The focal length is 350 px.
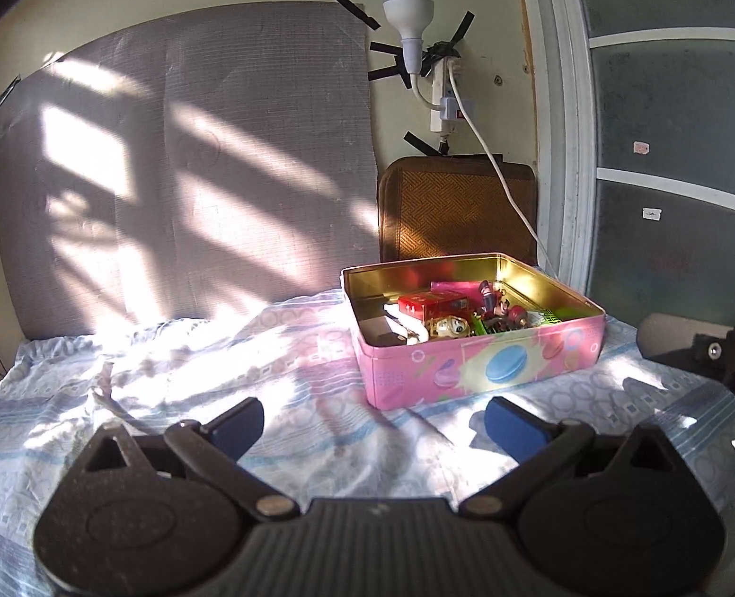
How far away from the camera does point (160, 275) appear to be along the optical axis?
539 mm

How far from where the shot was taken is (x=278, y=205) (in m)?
0.56

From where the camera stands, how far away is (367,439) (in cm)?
29.7

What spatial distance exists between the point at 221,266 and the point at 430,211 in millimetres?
381

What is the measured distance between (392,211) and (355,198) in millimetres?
68

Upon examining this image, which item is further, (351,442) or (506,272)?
(506,272)

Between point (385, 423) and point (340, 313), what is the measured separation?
0.28 metres

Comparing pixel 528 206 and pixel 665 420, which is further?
pixel 528 206

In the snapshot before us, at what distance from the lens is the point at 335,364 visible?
433 mm

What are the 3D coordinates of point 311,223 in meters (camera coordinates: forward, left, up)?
(0.590, 0.096, 0.129)

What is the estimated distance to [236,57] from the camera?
0.45 m

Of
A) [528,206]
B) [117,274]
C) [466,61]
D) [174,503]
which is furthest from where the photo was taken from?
[528,206]

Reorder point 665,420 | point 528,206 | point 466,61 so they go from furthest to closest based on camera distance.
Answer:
point 528,206
point 466,61
point 665,420

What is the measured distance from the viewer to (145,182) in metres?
0.48

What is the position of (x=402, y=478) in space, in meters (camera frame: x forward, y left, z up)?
(0.252, -0.027, -0.142)

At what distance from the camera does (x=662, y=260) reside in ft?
1.44

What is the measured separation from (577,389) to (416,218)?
40.2 cm

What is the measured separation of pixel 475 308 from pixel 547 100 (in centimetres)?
50.2

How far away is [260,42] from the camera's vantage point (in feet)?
1.48

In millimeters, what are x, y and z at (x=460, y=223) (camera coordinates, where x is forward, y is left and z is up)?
(644, -174, 142)

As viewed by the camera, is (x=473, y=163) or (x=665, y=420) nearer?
(x=665, y=420)

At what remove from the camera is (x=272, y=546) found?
4.5 cm

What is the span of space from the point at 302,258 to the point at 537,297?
15.83 inches
